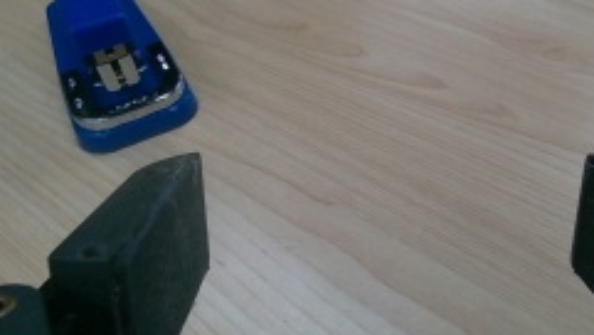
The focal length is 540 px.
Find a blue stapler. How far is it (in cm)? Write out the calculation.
Position in the image: (122, 80)
Edges: (57, 70), (155, 37)
Size in the image = sqrt((155 - 57)^2 + (70 - 37)^2) = 103 px
Physical size: about 5.0 cm
Depth = focal length * physical size / size in the image = 540 * 5.0 / 103 = 26.2 cm
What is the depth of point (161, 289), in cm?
7.7
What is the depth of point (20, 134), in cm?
26.2
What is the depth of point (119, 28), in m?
0.237
